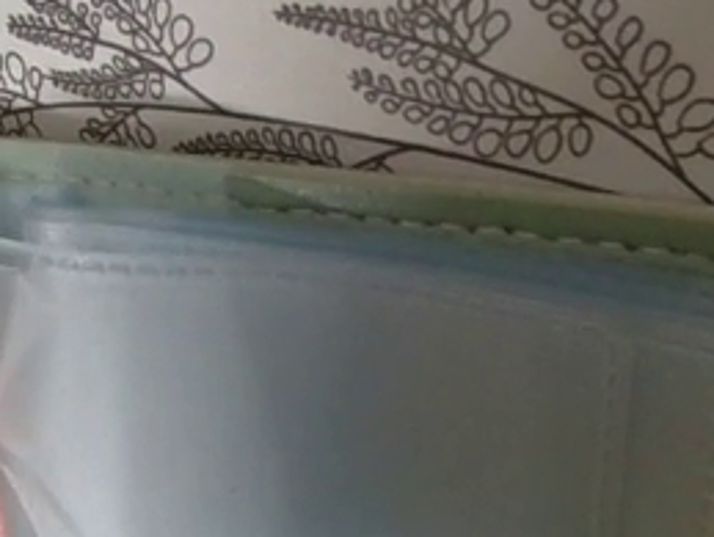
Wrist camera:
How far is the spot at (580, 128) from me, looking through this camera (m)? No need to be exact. 0.08 m
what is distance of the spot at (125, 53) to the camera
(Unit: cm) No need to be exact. 9 cm
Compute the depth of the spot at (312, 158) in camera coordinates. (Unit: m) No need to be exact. 0.09 m
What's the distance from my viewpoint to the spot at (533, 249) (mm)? 80 mm
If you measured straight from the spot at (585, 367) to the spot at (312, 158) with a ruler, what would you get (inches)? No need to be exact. 1 in
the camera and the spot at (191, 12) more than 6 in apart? no
